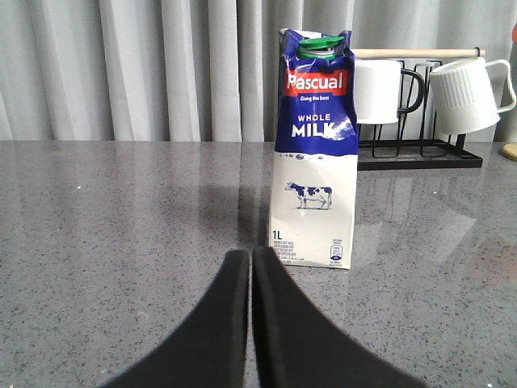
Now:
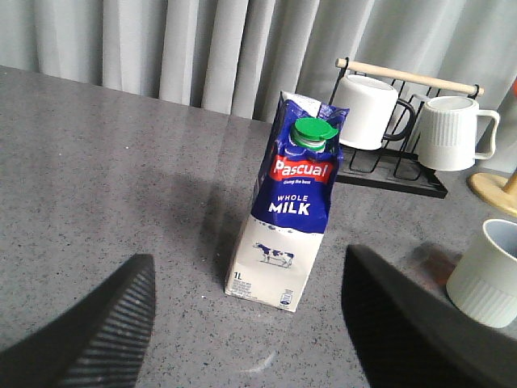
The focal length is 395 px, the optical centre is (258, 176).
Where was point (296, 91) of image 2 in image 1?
hidden
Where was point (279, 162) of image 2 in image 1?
[291, 75]
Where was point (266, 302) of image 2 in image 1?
[316, 263]
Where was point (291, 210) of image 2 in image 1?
[316, 133]
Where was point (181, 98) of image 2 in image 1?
[191, 135]
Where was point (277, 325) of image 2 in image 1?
[333, 281]
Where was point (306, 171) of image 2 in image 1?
[322, 85]
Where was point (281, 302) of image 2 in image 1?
[332, 258]
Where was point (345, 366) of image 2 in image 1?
[423, 306]
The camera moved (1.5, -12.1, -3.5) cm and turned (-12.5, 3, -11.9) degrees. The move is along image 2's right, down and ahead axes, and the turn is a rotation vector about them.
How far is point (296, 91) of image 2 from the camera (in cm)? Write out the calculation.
Same point in image 1: hidden, so can't triangulate
Depth by eye: about 78.2 cm
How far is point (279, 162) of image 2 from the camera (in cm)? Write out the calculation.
Same point in image 1: (291, 75)
Lens distortion: small
Without the rotation = (291, 75) rotated by (12.5, -3, 11.9) degrees = (303, -15)
Parallax in y = -15 - 162 = -177 px
Pixels from centre = -15 - 176 = -191 px
Depth = (focal length * move down - pixels from centre * move ahead) / parallax = (395 * (-12.1) - (-191) * (-3.5)) / (-177) = (-4779.5 - 668.5) / (-177) = -5448 / (-177) = 30.8 cm
